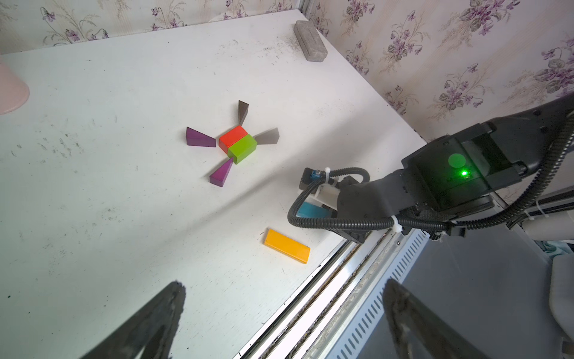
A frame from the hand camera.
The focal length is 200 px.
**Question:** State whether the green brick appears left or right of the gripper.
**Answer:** left

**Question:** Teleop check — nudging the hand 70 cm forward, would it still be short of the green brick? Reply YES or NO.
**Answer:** NO

